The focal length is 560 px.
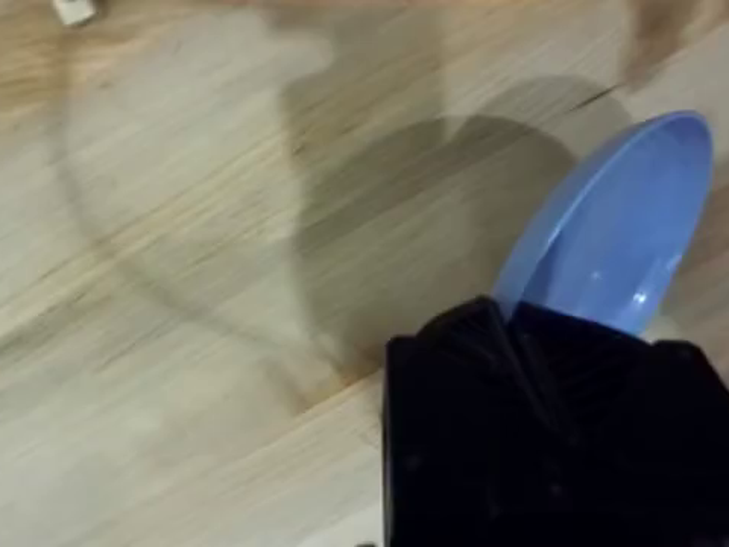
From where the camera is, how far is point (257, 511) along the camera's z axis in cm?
38.0

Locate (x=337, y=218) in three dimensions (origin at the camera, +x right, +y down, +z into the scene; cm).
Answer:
(-1.5, -3.1, 30.7)

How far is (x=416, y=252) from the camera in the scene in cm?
31.5

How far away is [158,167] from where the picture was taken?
297 mm

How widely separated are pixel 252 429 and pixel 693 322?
28.0cm

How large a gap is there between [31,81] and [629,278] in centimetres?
30.1

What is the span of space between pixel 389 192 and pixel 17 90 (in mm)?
195

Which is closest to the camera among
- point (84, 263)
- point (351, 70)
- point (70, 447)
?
point (351, 70)

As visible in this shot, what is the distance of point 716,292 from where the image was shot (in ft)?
1.066

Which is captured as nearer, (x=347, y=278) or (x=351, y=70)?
(x=351, y=70)

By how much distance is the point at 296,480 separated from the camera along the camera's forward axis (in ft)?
1.217

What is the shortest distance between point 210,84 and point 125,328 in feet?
0.496

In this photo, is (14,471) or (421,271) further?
(14,471)

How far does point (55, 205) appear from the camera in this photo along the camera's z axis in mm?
304

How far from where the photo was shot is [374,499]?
378 mm

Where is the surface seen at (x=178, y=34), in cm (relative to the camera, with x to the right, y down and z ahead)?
(-9.0, -11.6, 27.4)

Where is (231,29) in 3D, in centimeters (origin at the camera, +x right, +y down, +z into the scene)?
(-6.4, -11.8, 27.3)

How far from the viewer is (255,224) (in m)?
0.308

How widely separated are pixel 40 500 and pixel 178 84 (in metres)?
0.292

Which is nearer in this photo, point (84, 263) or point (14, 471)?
point (84, 263)

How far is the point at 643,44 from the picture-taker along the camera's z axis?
275mm

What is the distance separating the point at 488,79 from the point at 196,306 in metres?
0.203

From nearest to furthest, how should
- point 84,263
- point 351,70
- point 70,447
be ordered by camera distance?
point 351,70
point 84,263
point 70,447
